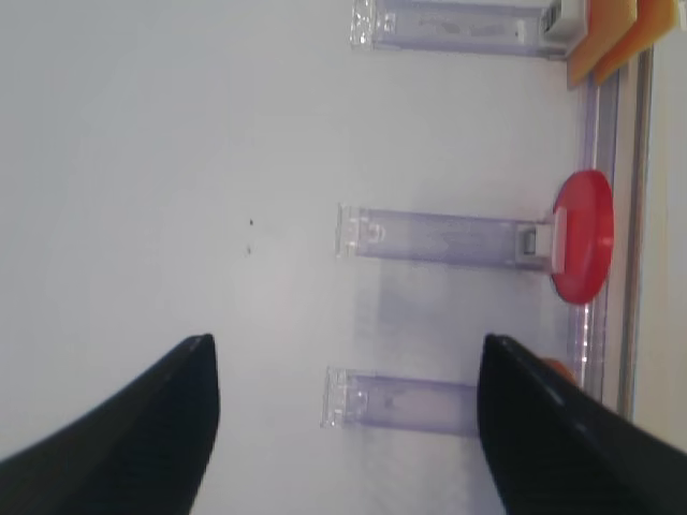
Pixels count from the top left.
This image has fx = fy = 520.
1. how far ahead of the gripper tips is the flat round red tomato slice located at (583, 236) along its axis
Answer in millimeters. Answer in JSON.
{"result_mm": 178}
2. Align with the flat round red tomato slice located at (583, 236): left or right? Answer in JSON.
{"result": "right"}
